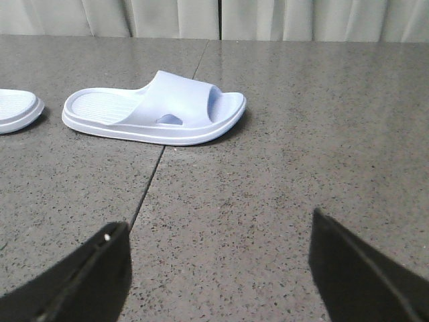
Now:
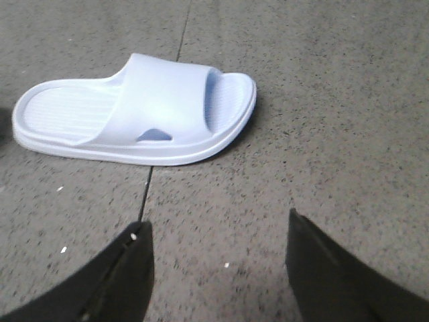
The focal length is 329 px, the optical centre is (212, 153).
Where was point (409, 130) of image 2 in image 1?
[357, 136]
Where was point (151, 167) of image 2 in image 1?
[164, 146]
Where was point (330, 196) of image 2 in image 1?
[296, 168]
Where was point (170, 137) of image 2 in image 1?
[181, 122]
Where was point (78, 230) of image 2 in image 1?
[104, 178]
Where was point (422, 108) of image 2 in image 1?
[368, 125]
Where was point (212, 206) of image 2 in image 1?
[208, 170]
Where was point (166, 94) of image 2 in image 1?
[181, 94]
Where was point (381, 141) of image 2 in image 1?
[336, 141]
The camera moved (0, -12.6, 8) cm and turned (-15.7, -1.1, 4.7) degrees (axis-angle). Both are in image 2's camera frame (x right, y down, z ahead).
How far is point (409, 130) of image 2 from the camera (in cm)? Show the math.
In image 1: (357, 136)
Lens distortion: small
Without the rotation = (357, 136) rotated by (15.7, 1.1, -4.7) degrees = (368, 28)
Parallax in y = 28 - 130 = -102 px
Pixels from centre = 28 - 153 = -125 px
Depth = (focal length · move down - pixels from centre · move ahead) / parallax = (329 · (-12.6) - (-125) · 8) / (-102) = (-4145.4 - (-1000)) / (-102) = -3145.4 / (-102) = 30.8 cm
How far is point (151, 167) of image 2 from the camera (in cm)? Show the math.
In image 1: (164, 146)
Lens distortion: small
Without the rotation = (164, 146) rotated by (15.7, 1.1, -4.7) degrees = (164, 57)
Parallax in y = 57 - 167 = -110 px
Pixels from centre = 57 - 153 = -96 px
Depth = (focal length · move down - pixels from centre · move ahead) / parallax = (329 · (-12.6) - (-96) · 8) / (-110) = (-4145.4 - (-768)) / (-110) = -3377.4 / (-110) = 30.7 cm
